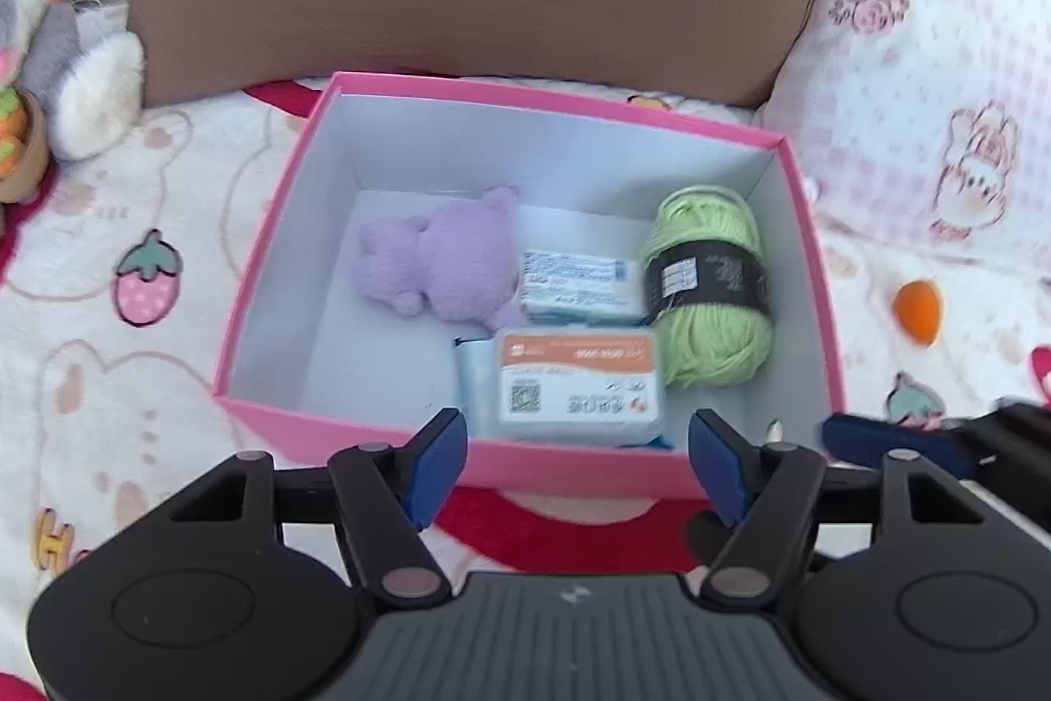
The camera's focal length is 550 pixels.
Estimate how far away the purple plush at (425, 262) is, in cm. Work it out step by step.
Physical size ≈ 10.2 cm
Endpoints: (355, 266), (518, 257)
Apparent size = √((518 - 355)² + (266 - 257)²) = 163 px
Distance from the camera = focal length · physical size / apparent size = 550 · 10.2 / 163 = 34.4 cm
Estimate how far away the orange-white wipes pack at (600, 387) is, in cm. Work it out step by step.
Physical size ≈ 8.5 cm
Endpoints: (499, 387), (662, 387)
Apparent size = 662 - 499 = 163 px
Distance from the camera = focal length · physical size / apparent size = 550 · 8.5 / 163 = 28.7 cm
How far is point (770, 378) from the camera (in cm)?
31.3
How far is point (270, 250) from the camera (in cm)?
23.9
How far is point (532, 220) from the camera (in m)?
0.391
